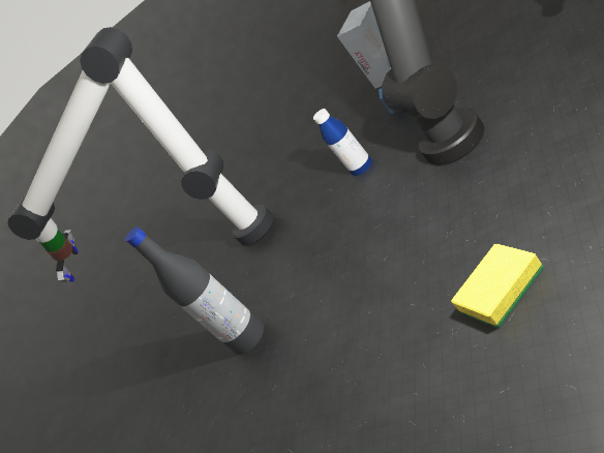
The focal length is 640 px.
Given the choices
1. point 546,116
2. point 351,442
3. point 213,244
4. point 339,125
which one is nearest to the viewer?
point 351,442

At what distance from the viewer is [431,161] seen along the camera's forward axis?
1.170 m

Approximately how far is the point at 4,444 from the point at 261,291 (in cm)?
79.7

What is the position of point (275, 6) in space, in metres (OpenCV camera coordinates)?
(-0.112, -0.918, 2.660)

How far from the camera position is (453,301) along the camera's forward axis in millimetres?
880

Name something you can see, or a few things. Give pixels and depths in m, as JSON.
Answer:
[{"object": "bottle", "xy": [201, 295], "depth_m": 1.068}, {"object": "box", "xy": [365, 43], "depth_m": 1.451}, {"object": "sponge", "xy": [497, 284], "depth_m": 0.851}]

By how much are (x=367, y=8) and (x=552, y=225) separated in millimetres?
765

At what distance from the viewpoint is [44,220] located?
137.5 cm

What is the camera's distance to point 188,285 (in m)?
1.054

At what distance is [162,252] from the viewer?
1.047 meters

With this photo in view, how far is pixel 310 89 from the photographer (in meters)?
1.798

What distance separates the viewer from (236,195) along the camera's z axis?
53.74 inches

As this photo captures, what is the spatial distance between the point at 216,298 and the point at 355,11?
0.792 meters

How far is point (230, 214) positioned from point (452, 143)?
1.639 feet

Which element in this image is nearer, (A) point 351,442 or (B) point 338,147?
(A) point 351,442

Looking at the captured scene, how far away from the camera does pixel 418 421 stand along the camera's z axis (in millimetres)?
819

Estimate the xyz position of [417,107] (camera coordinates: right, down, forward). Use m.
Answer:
(0.190, -0.198, 1.072)

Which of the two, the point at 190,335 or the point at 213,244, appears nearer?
the point at 190,335
